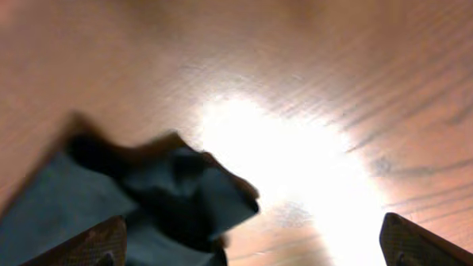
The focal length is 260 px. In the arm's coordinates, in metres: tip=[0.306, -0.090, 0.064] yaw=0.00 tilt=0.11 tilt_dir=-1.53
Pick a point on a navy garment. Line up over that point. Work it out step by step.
Navy garment: at (178, 200)
Spot straight below the gripper: (251, 130)
Offset right in the image: about -0.053 m
Offset up in the image: about -0.056 m
Image right, in the arm's axes = (cos(yaw), sin(yaw)) = (cos(0.00), sin(0.00)) = (1.000, 0.000)
Image up, in the arm's axes = (-sin(yaw), cos(yaw)) = (0.000, 1.000)
Move = offset right * image right + offset up * image up = -0.053 * (1.000, 0.000) + (-0.056) * (0.000, 1.000) = (-0.053, -0.056) m
Target = tip + move = (0.306, -0.090) + (-0.053, -0.056) = (0.253, -0.146) m
Length of the move = sqrt((-0.053)^2 + (-0.056)^2) = 0.077 m
Lined up to begin with (within 0.02 m)? 0.077 >= 0.02, so no
